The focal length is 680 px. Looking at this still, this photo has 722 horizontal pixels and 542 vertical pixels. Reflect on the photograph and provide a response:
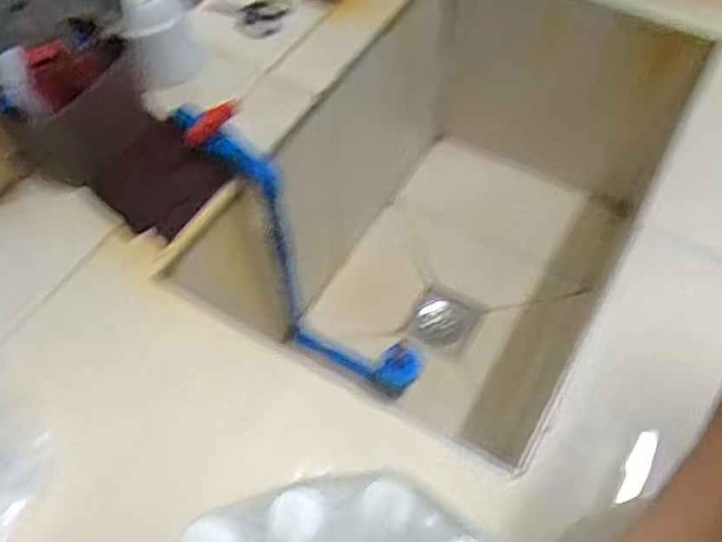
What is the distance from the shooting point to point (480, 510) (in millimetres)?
577

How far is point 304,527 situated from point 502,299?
0.96 meters

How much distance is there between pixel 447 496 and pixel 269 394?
185 millimetres

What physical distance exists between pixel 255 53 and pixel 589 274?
0.68 metres

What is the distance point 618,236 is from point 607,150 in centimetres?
29.9

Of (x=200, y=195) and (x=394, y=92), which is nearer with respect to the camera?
(x=200, y=195)

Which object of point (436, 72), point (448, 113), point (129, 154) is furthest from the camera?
point (448, 113)

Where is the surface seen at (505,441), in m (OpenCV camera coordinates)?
(0.240, 0.283, 1.135)

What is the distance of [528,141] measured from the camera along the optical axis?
139.6 cm

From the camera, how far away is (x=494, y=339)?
1.20 meters

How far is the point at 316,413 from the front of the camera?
62.9 cm

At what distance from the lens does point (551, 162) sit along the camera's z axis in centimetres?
143.9

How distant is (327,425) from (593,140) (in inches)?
38.50

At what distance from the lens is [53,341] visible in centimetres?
63.8

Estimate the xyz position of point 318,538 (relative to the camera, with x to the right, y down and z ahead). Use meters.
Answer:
(-0.024, 0.151, 0.384)

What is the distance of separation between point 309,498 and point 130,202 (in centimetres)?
54.7

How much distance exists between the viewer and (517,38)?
44.51 inches

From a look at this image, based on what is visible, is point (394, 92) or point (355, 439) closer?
point (355, 439)

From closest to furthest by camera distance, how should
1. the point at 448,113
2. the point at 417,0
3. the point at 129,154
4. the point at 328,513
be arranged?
the point at 328,513, the point at 129,154, the point at 417,0, the point at 448,113

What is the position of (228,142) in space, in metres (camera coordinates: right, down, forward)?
(-0.149, -0.144, 0.764)

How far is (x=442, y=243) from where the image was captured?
1.29 metres

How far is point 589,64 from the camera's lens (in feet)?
3.81

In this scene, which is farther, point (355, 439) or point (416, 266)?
point (416, 266)
